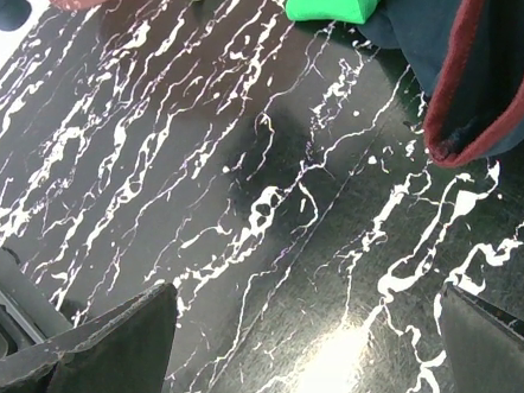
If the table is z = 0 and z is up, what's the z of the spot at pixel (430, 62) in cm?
1.7 cm
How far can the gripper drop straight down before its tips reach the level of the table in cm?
17.2 cm
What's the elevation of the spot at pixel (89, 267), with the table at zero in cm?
0.0 cm
